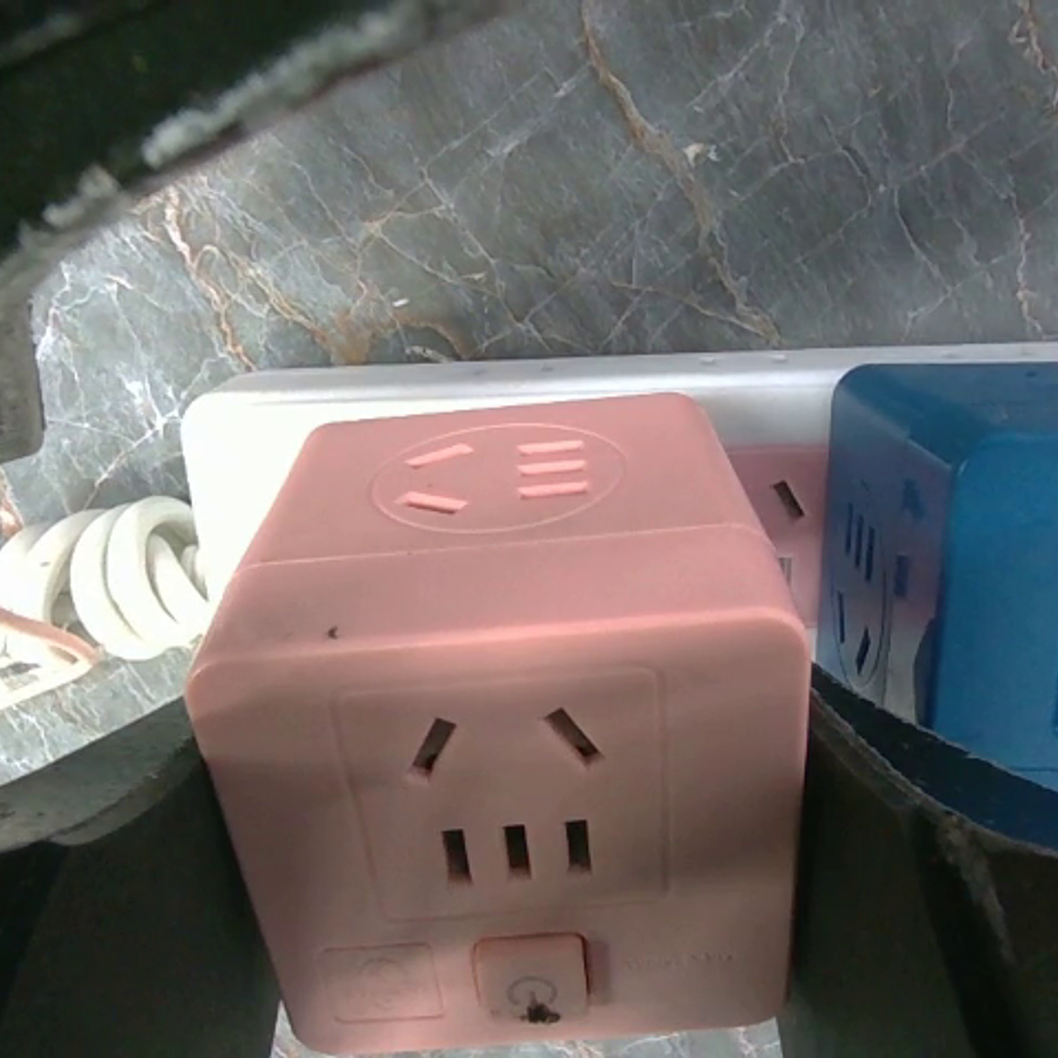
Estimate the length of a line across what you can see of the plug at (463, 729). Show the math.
Physical size ≈ 5.8 cm
Opposite edges: (203, 751), (805, 701)
Size in the image = √((805 − 203)² + (751 − 701)²) = 604 px
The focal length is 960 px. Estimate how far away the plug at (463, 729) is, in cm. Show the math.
Distance from the camera = focal length × physical size ÷ size in the image = 960 × 5.8 ÷ 604 = 9.2 cm
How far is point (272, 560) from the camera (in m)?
0.10
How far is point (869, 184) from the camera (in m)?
0.17
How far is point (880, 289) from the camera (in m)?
0.18
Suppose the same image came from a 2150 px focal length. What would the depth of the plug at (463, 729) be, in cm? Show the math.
Distance from the camera = focal length × physical size ÷ size in the image = 2150 × 5.8 ÷ 604 = 20.6 cm
